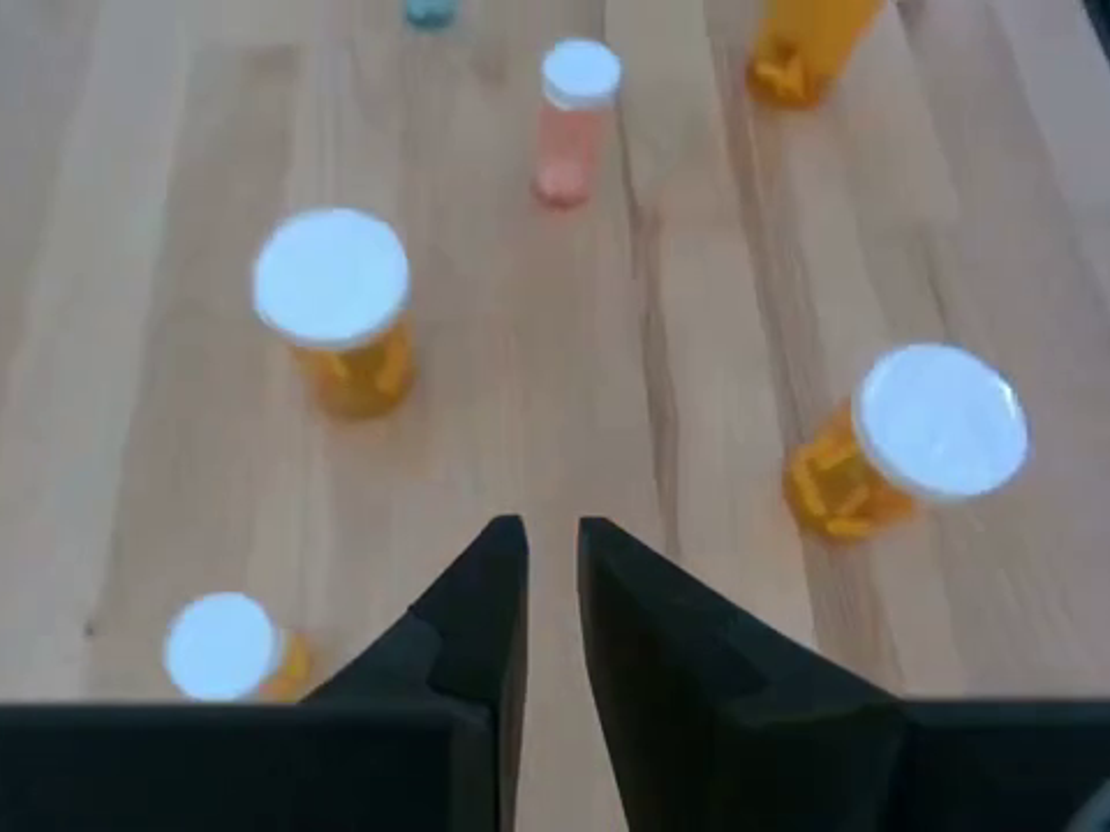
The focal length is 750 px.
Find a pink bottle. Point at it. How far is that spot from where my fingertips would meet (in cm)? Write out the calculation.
Where the fingertips would meet: pixel (557, 554), depth ≈ 11.0 cm
Pink bottle: pixel (581, 65), depth ≈ 25.3 cm
Forward = object depth − fingertip depth = 25.3 − 11.0 = 14.3 cm
Right of the fingertips ≈ 2.2 cm
Down from the fingertips ≈ -14.1 cm
Straight-line distance = √(forward² + right² + down²) = √(14.3² + 2.2² + (-14.1)²) = 20.2 cm
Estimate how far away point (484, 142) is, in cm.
31.8
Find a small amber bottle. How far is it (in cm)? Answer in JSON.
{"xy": [792, 82], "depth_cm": 31.9}
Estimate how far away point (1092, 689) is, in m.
0.239
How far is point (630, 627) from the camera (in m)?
0.079
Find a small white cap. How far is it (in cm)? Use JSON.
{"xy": [940, 417], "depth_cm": 20.1}
